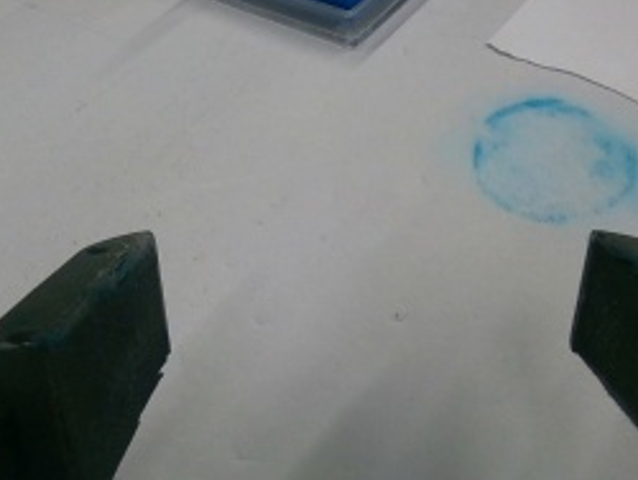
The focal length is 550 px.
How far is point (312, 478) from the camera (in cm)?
12.3
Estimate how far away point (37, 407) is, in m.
0.068
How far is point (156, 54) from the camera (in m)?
0.217
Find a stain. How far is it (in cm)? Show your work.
Pixel: (555, 159)
Edges: (477, 134), (631, 190)
Size in pixels = sqrt((631 - 477)**2 + (190 - 134)**2) = 164 px
Actual size ~ 4.7 cm
Distance = focal length * actual size / size in pixels = 550 * 4.7 / 164 = 15.8 cm
